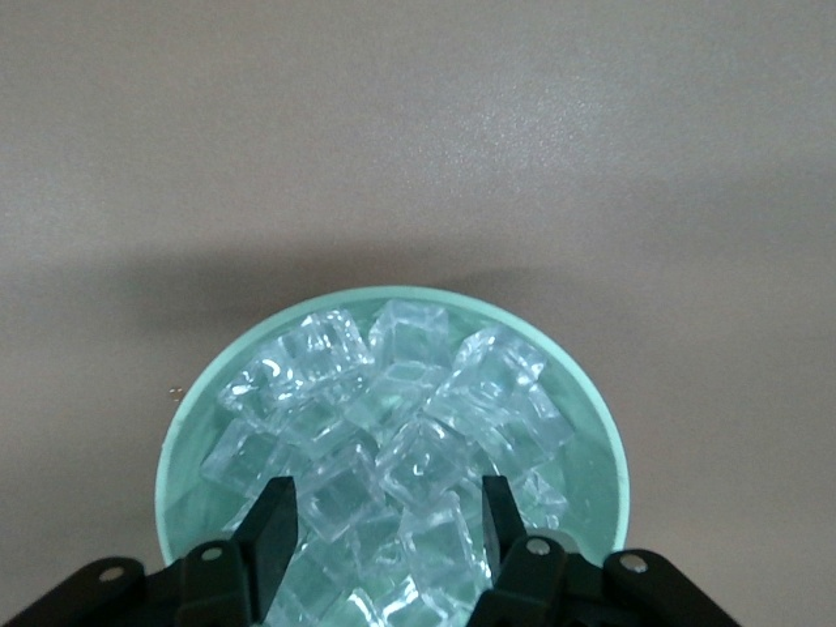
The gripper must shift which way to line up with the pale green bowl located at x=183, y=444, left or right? left
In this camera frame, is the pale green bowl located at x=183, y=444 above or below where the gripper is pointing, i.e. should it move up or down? up
